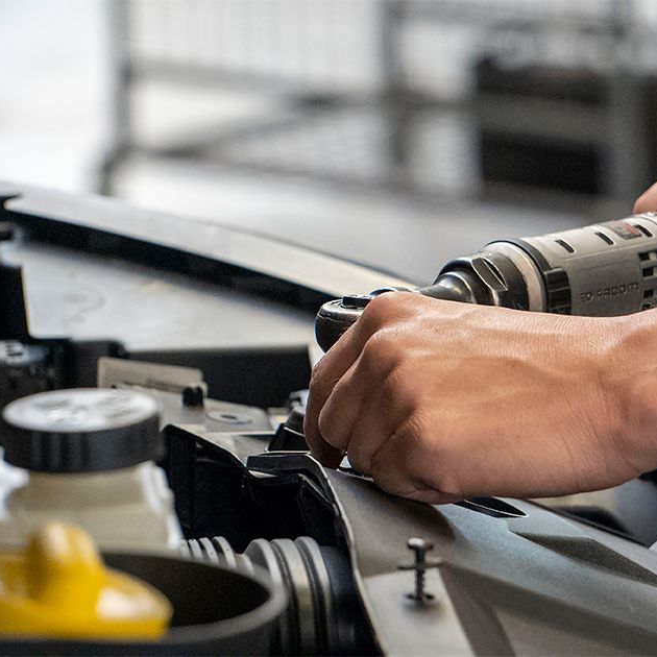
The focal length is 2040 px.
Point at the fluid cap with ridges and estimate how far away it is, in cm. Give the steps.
Pixel: (81, 430)
Endpoints: (2, 438), (159, 426)
Span in the image = √((159 - 2)² + (438 - 426)²) = 157 px
Physical span ≈ 5.8 cm
Depth = focal length · physical span / span in the image = 2040 · 5.8 / 157 = 75.4 cm
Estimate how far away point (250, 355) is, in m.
1.22
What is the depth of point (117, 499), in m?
0.77
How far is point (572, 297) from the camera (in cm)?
110.9
